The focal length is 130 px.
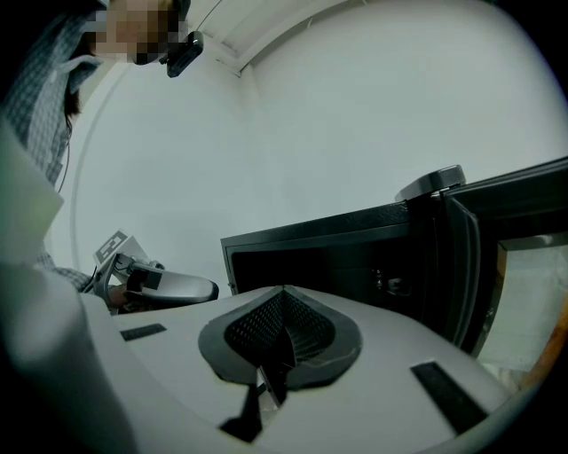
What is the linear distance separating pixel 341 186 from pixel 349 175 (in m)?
0.060

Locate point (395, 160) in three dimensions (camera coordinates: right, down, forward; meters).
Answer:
(0.429, -0.249, 0.399)

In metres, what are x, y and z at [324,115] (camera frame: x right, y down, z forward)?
(0.200, -0.539, 0.542)

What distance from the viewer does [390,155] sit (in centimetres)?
40.7

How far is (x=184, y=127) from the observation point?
1.702ft

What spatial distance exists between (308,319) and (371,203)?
54.0cm

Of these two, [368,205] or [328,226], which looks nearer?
[328,226]

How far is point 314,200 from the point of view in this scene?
0.619 meters

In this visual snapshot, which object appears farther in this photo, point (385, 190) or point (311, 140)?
point (311, 140)

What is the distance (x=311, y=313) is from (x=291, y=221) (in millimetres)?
630

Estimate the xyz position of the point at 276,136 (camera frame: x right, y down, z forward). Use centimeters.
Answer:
(-4.5, -52.3, 71.7)

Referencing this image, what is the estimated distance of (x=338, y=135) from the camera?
0.518m

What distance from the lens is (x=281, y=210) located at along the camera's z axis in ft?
2.402

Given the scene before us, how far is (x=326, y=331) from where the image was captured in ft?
0.200

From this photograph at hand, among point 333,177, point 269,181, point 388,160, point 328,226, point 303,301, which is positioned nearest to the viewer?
point 303,301

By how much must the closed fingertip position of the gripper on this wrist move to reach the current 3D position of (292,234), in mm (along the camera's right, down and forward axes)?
(18, -40, 69)

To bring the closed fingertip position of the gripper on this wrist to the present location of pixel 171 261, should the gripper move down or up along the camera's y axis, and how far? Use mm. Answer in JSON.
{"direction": "down", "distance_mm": 93}

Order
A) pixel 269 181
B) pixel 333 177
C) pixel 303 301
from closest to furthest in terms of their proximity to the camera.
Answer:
pixel 303 301 < pixel 333 177 < pixel 269 181

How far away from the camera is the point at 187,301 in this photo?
4.07 inches

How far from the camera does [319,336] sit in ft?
0.214

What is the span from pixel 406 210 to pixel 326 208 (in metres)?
0.502

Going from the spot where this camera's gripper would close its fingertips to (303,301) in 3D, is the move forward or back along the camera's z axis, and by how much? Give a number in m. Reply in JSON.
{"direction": "back", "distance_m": 0.025}

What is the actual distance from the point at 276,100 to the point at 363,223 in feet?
3.310

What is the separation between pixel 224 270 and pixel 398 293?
25.95 inches

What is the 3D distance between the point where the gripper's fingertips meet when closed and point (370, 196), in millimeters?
535

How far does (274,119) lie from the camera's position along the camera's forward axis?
28.25 inches
